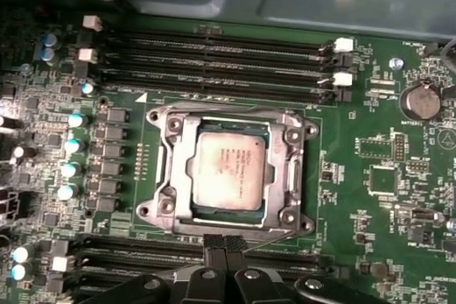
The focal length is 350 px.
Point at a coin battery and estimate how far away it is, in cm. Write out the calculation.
Location: (418, 100)
Opposite edges: (406, 117), (437, 86)
Apparent span = √((437 - 406)² + (117 - 86)²) = 44 px
Physical span ≈ 2.5 cm
Distance = focal length × physical span / apparent span = 350 × 2.5 / 44 = 19.9 cm
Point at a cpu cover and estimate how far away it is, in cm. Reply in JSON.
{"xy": [170, 167], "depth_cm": 20.0}
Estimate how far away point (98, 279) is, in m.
0.192
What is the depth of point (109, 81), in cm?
20.7
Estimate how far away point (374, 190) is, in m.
0.204
